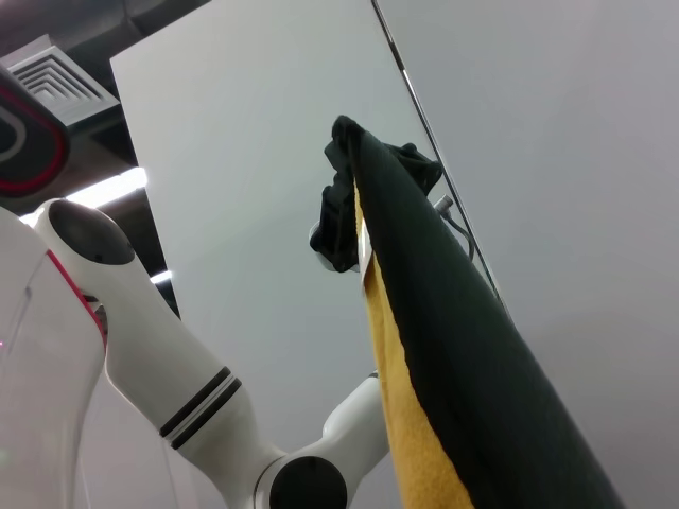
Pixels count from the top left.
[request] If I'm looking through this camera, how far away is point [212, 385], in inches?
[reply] 20.0
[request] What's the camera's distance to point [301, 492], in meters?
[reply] 0.469
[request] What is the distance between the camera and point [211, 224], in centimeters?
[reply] 88.8
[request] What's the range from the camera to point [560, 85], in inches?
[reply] 31.0
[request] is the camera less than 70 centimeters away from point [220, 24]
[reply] no
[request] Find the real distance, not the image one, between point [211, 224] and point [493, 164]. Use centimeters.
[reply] 38.6
